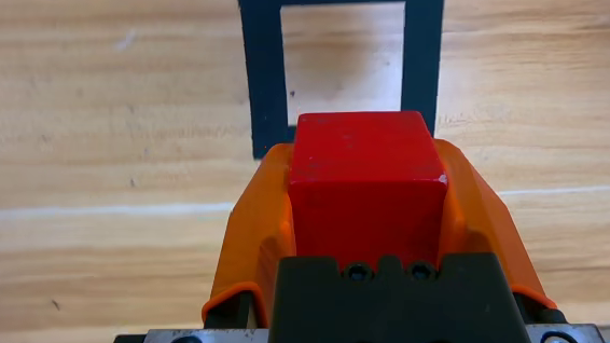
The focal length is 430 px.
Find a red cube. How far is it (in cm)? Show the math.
Location: (365, 183)
Edge pixels: (289, 192), (446, 186)
Size in the image = sqrt((446 - 289)^2 + (192 - 186)^2) = 157 px
Physical size: about 4.1 cm
Distance from the camera = focal length * physical size / size in the image = 430 * 4.1 / 157 = 11.2 cm
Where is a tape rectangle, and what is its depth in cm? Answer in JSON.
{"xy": [337, 50], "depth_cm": 22.0}
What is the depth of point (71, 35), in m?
0.21
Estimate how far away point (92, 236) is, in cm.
25.5
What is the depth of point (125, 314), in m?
0.28
